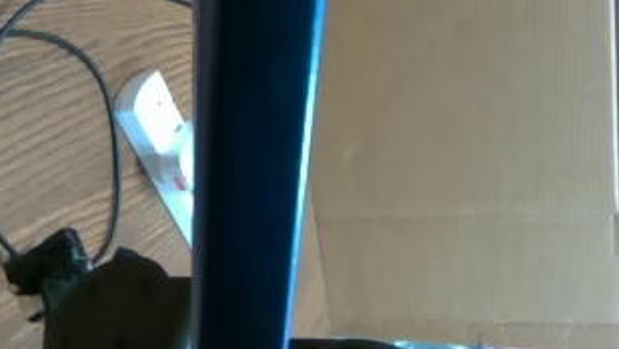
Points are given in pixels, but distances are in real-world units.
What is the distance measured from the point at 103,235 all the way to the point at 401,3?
606mm

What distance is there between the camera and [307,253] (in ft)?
3.41

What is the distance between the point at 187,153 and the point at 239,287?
526 millimetres

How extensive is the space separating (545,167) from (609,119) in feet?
0.33

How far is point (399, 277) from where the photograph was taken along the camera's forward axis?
3.549ft

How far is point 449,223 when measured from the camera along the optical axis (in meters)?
1.04

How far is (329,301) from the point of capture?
112.8 centimetres

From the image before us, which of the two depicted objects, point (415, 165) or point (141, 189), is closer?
point (141, 189)

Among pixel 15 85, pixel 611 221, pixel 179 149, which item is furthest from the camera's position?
pixel 611 221

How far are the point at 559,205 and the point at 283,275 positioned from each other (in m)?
0.99

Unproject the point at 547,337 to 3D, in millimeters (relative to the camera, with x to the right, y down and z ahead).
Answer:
(352, 246, 1050)

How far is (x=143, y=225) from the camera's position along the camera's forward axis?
58.8 cm

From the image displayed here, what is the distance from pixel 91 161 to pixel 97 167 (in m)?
0.01

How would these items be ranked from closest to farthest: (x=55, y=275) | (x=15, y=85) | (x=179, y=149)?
1. (x=55, y=275)
2. (x=15, y=85)
3. (x=179, y=149)

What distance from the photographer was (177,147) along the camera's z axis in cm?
57.8

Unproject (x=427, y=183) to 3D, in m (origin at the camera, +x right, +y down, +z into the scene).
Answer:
(0.173, 0.014, 1.025)

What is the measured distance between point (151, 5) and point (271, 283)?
0.61 meters

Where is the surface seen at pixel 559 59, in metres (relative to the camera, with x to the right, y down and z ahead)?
(0.330, -0.155, 0.934)

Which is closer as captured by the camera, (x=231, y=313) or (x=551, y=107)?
(x=231, y=313)

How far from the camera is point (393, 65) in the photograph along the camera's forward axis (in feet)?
3.25

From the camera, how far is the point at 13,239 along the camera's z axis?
1.407 feet

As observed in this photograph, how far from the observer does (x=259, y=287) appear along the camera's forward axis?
0.06 m

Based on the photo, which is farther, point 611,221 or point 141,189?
point 611,221
